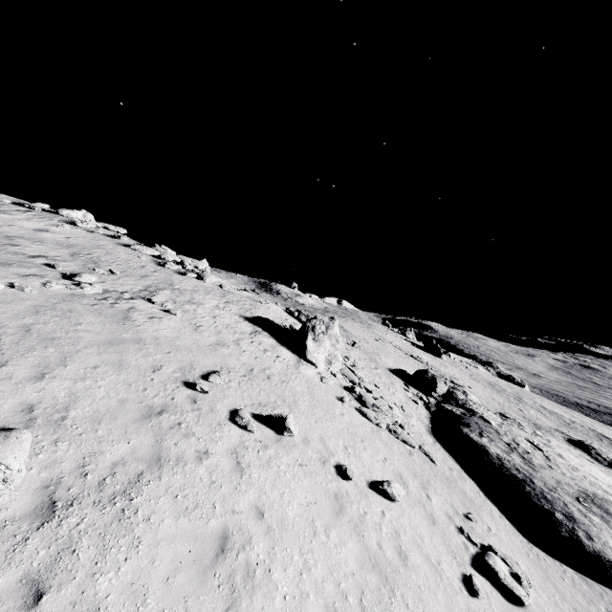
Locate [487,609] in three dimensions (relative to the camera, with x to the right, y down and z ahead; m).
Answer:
(4.75, 7.95, 8.02)

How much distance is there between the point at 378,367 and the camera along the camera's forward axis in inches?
1069

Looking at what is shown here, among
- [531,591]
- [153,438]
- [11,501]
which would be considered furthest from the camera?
[531,591]

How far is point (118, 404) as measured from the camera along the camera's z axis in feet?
28.1

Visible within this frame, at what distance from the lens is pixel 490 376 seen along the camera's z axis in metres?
64.0

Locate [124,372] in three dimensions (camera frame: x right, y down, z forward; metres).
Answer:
(-5.95, 2.18, 10.04)

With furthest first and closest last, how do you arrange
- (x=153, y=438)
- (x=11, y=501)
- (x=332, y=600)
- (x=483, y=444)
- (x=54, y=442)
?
(x=483, y=444), (x=153, y=438), (x=54, y=442), (x=332, y=600), (x=11, y=501)

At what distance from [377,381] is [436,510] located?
12.0m

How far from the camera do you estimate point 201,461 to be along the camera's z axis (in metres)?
7.98

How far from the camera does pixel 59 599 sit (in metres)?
4.43

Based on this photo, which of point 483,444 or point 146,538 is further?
point 483,444

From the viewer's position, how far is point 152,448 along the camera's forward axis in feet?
25.0

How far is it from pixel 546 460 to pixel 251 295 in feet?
78.5

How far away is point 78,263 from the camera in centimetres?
1730

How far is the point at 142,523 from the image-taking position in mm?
5891

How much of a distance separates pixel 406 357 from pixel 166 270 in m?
32.0

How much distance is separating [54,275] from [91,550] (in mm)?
13989

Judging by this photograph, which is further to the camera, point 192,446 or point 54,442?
point 192,446

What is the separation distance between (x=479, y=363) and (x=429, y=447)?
7197cm

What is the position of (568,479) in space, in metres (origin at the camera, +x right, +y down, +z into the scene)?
(14.64, 9.68, 17.06)

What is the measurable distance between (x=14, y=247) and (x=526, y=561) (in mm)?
26810

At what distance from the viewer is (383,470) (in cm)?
1191

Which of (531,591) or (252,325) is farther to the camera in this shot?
(252,325)
